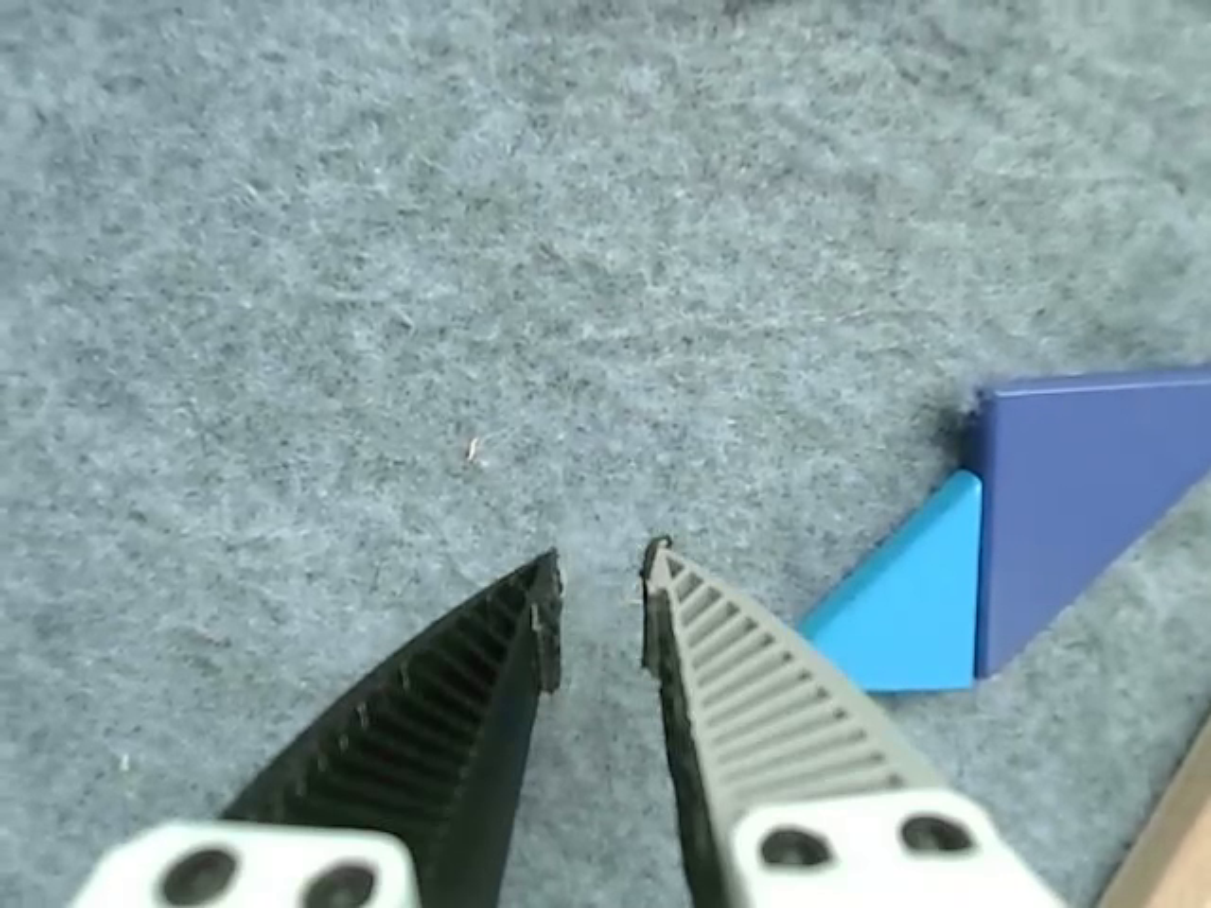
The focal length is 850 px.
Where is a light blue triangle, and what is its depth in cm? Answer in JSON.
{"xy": [907, 610], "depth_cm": 13.2}
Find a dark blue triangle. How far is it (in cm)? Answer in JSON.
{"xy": [1081, 471], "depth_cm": 12.7}
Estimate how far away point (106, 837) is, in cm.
15.1
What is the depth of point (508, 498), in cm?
13.8
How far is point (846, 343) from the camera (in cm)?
13.3
